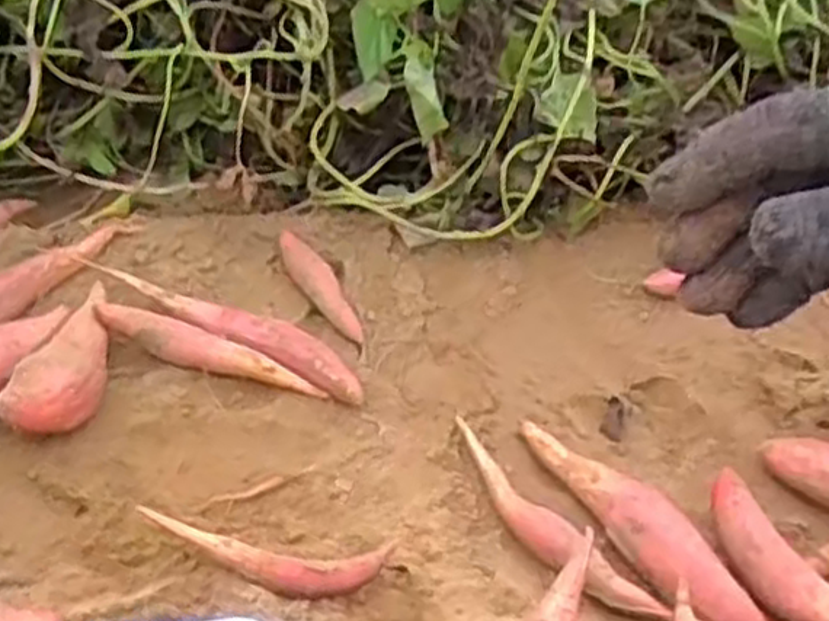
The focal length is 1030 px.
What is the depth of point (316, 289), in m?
0.900
